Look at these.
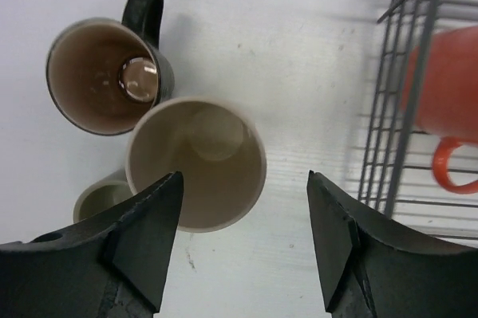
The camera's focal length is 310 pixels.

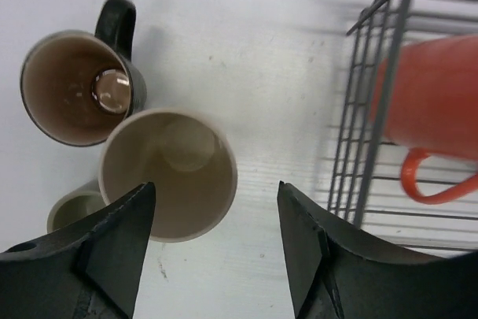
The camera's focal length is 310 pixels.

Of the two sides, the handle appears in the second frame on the left.
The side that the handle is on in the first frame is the left.
